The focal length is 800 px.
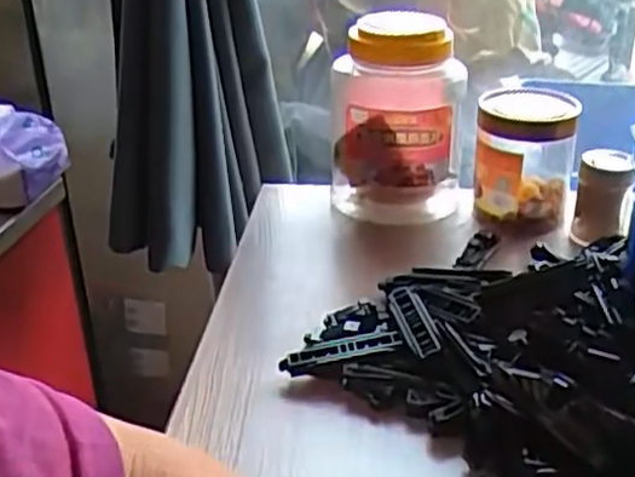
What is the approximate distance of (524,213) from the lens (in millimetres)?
668

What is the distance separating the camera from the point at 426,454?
1.479 feet

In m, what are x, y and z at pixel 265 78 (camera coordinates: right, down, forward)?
(-0.047, -0.148, 0.742)

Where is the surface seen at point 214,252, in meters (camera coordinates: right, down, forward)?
(-0.116, 0.016, 0.924)

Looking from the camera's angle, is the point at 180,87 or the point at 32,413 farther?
the point at 180,87

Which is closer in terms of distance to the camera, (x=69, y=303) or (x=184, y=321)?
(x=69, y=303)

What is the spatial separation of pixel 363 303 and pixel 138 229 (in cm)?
48.2

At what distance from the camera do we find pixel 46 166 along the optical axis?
844 millimetres

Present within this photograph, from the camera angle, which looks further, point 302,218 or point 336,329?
point 302,218

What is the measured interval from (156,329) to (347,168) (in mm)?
745

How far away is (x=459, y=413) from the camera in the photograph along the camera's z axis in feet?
1.462

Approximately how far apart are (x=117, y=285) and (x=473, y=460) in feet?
3.252

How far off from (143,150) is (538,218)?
429mm

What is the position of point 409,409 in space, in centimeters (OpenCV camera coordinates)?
(5.5, 10.2, 46.9)

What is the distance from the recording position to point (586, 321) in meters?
0.459

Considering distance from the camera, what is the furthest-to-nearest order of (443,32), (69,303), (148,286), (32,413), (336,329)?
(148,286)
(69,303)
(443,32)
(336,329)
(32,413)

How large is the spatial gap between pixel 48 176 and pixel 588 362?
596mm

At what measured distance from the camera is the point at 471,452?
1.381ft

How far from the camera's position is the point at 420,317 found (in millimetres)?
501

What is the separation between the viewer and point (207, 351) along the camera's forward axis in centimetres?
53.1

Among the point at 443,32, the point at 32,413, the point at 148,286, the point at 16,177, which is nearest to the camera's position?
the point at 32,413

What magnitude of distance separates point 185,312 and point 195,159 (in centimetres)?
52.7

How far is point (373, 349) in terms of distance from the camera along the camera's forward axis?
1.633ft
